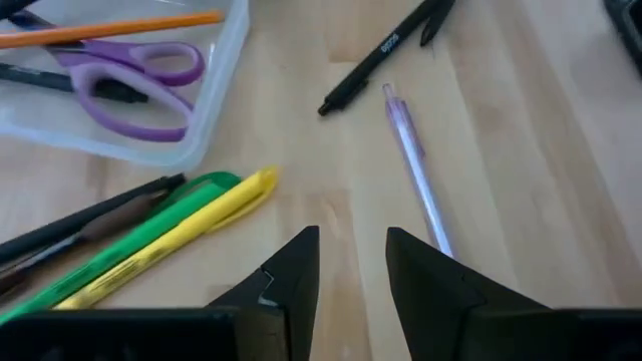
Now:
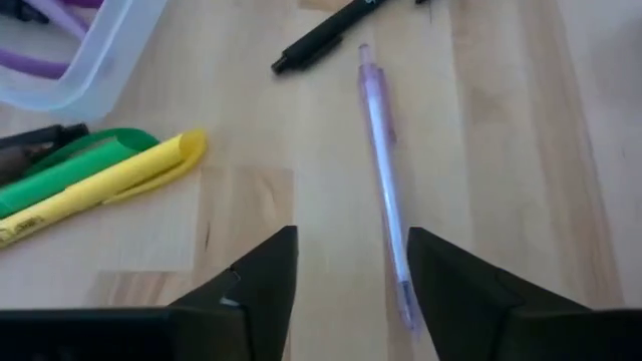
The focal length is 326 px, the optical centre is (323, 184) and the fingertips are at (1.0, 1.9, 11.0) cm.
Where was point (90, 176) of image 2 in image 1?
[196, 212]
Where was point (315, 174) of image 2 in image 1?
[365, 191]
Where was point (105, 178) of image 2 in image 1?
[206, 213]
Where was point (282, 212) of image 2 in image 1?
[344, 224]
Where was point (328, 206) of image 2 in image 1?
[380, 215]
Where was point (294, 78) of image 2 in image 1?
[336, 117]
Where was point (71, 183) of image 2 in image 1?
[183, 218]
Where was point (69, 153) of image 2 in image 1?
[179, 196]
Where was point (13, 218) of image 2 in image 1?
[145, 249]
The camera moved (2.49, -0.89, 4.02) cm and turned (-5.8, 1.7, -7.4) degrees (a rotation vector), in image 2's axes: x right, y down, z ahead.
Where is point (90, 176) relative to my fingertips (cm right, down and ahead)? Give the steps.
Match in image 1: (196, 212)
Lens distortion: small
With the camera's turn undone = (196, 212) rotated by (5.8, -1.7, 7.4) degrees = (184, 162)
Shift in x = 184 − 90 = 94 px
Pixels from centre = 184 − 323 = -139 px
Depth = (focal length × move right − pixels from centre × move ahead) ÷ shift = (326 × 2.49 − (-139) × 4.02) ÷ 94 = (811.74 − (-558.78)) ÷ 94 = 1370.52 ÷ 94 = 14.6 cm
Right of the camera ≈ -10.6 cm
Down from the camera ≈ -0.3 cm
From the fingertips = (right, down, depth) − fingertips = (-10.6, -0.3, 14.6) − (1.0, 1.9, 11.0) = (-11.6, -2.2, 3.6) cm
If I closed now, would that point be between the fingertips? no
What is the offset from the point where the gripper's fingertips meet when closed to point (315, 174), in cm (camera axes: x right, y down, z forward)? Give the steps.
Match in image 1: (365, 191)
Lens distortion: small
With the camera's turn undone = (365, 191) rotated by (5.8, -1.7, 7.4) degrees = (356, 163)
Shift in x = 356 − 315 = 41 px
Pixels from centre = 356 − 323 = 33 px
Depth = (focal length × move right − pixels from centre × move ahead) ÷ shift = (326 × 2.49 − 33 × 4.02) ÷ 41 = (811.74 − 132.66) ÷ 41 = 679.08 ÷ 41 = 16.6 cm
Right of the camera = (x − centre x) × depth ÷ focal length = (315 − 323) × 16.6 ÷ 326 = -0.4 cm
Down from the camera = (y − centre y) × depth ÷ focal length = (174 − 184) × 16.6 ÷ 326 = -0.5 cm
From the fingertips = (right, down, depth) − fingertips = (-0.4, -0.5, 16.6) − (1.0, 1.9, 11.0) = (-1.4, -2.4, 5.6) cm
If I closed now, would that point be between the fingertips? no
